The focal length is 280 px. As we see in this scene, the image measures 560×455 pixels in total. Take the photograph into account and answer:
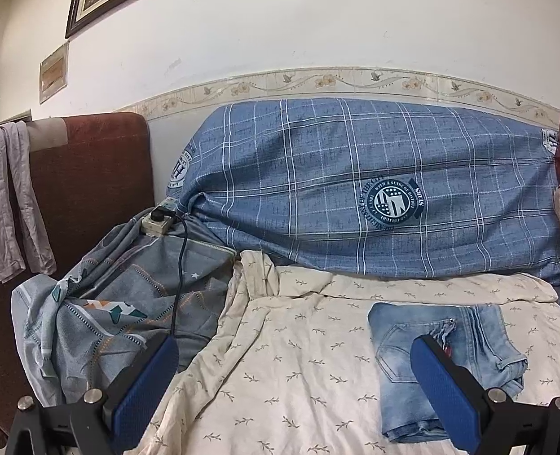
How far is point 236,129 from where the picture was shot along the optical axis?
0.707 meters

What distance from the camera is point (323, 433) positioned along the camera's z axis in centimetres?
26.8

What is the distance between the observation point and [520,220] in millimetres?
531

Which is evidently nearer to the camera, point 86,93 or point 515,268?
point 515,268

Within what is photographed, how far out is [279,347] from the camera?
424mm

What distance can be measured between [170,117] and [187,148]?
32.4 centimetres

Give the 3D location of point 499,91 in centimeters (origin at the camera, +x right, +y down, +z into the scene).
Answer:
(81.5, -55.7, 70.6)

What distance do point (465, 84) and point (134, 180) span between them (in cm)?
128.6

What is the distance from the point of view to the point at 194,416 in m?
0.298

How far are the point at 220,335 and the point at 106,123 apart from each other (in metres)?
0.808

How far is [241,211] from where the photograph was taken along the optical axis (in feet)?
2.159

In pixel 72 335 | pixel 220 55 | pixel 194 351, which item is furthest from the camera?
pixel 220 55

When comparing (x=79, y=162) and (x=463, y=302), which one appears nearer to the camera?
(x=463, y=302)

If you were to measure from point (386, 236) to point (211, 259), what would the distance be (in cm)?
40.6

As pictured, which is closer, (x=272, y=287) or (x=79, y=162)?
(x=272, y=287)

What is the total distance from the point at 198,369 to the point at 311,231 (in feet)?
1.243

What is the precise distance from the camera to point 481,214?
1.843 ft

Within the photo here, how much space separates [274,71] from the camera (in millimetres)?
874

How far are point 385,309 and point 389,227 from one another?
25.7 cm

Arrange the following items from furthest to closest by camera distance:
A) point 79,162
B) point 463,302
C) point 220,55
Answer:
1. point 220,55
2. point 79,162
3. point 463,302

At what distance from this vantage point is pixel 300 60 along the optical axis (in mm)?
846

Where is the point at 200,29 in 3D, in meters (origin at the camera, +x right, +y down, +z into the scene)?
(-0.321, -0.800, 0.859)

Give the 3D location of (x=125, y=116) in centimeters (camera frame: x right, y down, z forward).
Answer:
(-59.1, -44.4, 88.2)
